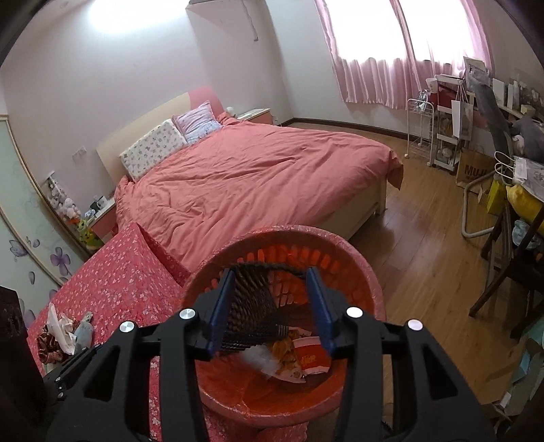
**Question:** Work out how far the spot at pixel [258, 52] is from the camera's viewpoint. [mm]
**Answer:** 2106 millimeters

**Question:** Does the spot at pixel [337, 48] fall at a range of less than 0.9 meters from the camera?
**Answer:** no

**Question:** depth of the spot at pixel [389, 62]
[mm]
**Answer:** 1283 millimeters

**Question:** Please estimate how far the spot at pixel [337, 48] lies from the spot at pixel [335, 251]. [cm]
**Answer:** 239.3 centimeters

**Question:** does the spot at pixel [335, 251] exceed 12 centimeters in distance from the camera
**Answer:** yes

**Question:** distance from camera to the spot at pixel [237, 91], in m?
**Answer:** 2.222 meters

